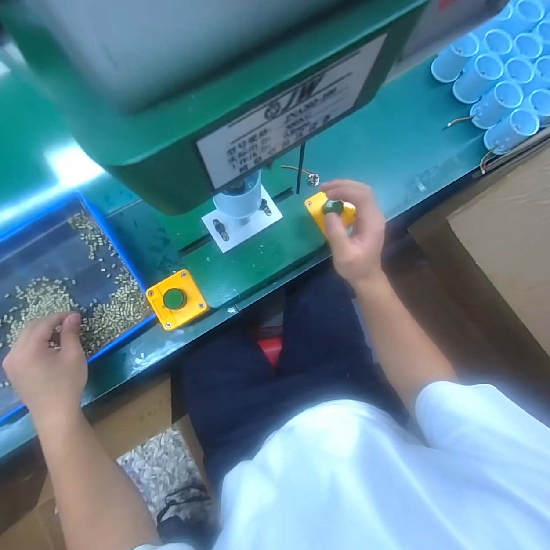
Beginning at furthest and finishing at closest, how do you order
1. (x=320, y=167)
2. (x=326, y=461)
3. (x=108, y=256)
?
(x=320, y=167)
(x=108, y=256)
(x=326, y=461)

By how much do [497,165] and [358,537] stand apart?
593 mm

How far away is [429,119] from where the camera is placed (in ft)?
1.622

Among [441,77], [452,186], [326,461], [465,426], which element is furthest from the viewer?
[452,186]

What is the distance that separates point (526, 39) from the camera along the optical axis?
466 mm

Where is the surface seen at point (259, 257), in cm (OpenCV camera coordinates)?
(-2.2, -2.4, 35.8)

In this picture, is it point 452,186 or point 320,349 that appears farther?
point 452,186

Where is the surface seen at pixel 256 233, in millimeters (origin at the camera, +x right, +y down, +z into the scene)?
(-26, -58, 358)

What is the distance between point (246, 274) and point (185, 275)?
87 mm

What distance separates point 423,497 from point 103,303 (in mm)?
466

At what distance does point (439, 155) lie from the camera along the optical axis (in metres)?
0.480

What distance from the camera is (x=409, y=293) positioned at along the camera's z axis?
82.5 centimetres

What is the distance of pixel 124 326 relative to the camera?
0.385 metres

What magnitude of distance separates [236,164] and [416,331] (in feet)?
1.248

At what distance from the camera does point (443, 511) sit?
0.724ft

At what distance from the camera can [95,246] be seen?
409 mm

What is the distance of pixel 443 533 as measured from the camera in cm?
20.6

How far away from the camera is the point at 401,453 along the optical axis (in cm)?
30.9

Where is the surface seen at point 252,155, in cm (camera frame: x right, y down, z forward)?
(-0.9, -5.0, 10.6)

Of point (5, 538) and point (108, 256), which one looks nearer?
point (108, 256)

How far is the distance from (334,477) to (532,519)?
6.96 inches

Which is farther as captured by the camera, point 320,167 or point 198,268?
point 320,167

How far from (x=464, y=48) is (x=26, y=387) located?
0.856m
